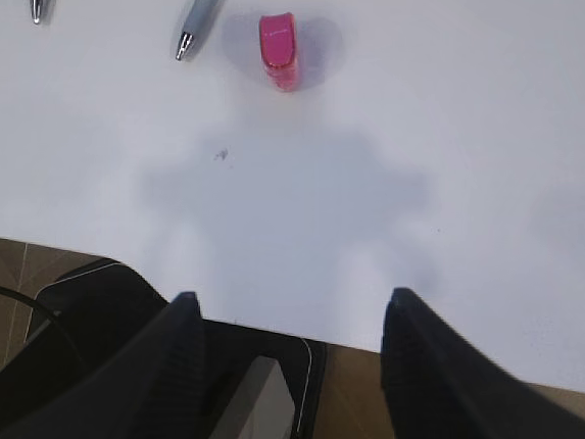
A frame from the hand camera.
sensor-to-pink pencil sharpener seen at <279, 47> distance (centimetres):
25.9
the pink pencil sharpener seen at <279, 47> distance from pixel <62, 133> (centimetres):
14.8
depth to pixel <62, 133> (centimetres):
30.9
pixel <291, 286> depth (from camera) (centimetres):
29.4
